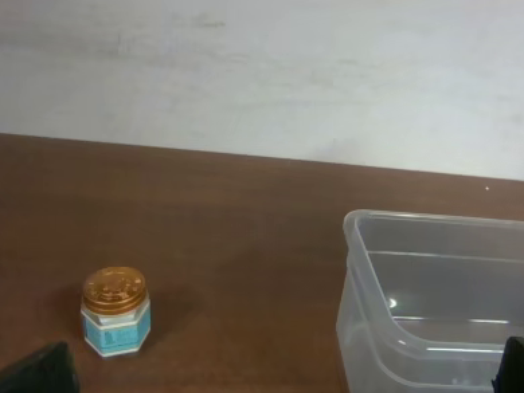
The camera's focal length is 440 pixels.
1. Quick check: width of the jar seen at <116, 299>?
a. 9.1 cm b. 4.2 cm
b. 4.2 cm
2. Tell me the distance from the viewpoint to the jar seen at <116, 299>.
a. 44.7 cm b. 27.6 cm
b. 27.6 cm
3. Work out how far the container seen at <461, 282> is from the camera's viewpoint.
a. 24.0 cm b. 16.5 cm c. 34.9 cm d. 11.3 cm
c. 34.9 cm
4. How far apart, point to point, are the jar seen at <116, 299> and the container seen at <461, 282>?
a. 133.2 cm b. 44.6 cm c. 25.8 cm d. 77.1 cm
c. 25.8 cm
